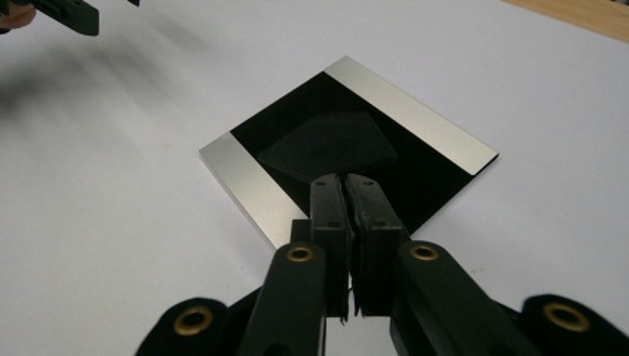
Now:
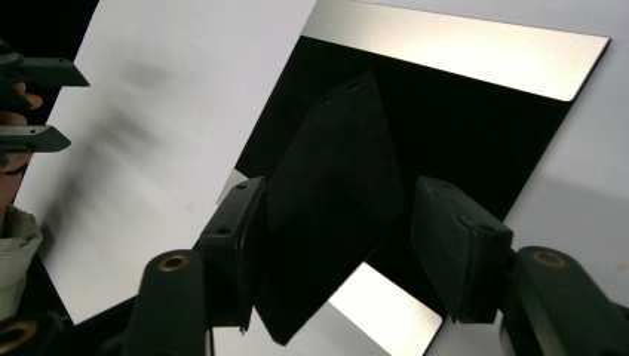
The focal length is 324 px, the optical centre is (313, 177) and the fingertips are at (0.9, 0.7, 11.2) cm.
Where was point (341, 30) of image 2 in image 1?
[353, 81]
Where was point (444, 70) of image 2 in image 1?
[411, 132]
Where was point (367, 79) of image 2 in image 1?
[365, 116]
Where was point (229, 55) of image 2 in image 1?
[259, 57]
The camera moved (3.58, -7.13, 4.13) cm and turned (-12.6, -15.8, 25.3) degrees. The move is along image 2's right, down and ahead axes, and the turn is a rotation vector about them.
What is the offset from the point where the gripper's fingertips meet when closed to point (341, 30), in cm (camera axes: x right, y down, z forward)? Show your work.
Match in image 1: (353, 81)
Lens distortion: small
Corrected for the turn = (353, 81) rotated by (12.6, 15.8, -25.3) degrees = (384, -41)
Disparity in y = -41 − 30 = -71 px
Pixels from centre = -41 − 177 = -218 px
Depth = (focal length × move down − pixels from centre × move ahead) / disparity = (324 × (-7.13) − (-218) × 4.13) / (-71) = (-2310.12 − (-900.34)) / (-71) = -1409.78 / (-71) = 19.9 cm
Right of the camera = (x − centre x) × depth / focal length = (341 − 313) × 19.9 / 324 = 1.7 cm
Down from the camera = (y − centre y) × depth / focal length = (30 − 177) × 19.9 / 324 = -9.0 cm
Offset = (right, down, depth) − fingertips = (1.7, -9.0, 19.9) − (0.9, 0.7, 11.2) = (0.8, -9.7, 8.7) cm
Would closing now pinch that exact spot? no
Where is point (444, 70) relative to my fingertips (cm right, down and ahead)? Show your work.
Match in image 1: (411, 132)
Lens distortion: small
Corrected for the turn = (411, 132) rotated by (12.6, 15.8, -25.3) degrees = (476, -22)
Disparity in y = -22 − 70 = -92 px
Pixels from centre = -22 − 177 = -199 px
Depth = (focal length × move down − pixels from centre × move ahead) / disparity = (324 × (-7.13) − (-199) × 4.13) / (-92) = (-2310.12 − (-821.87)) / (-92) = -1488.25 / (-92) = 16.2 cm
Right of the camera = (x − centre x) × depth / focal length = (444 − 313) × 16.2 / 324 = 6.5 cm
Down from the camera = (y − centre y) × depth / focal length = (70 − 177) × 16.2 / 324 = -5.3 cm
Offset = (right, down, depth) − fingertips = (6.5, -5.3, 16.2) − (0.9, 0.7, 11.2) = (5.6, -6.0, 5.0) cm
Would closing now pinch that exact spot? no
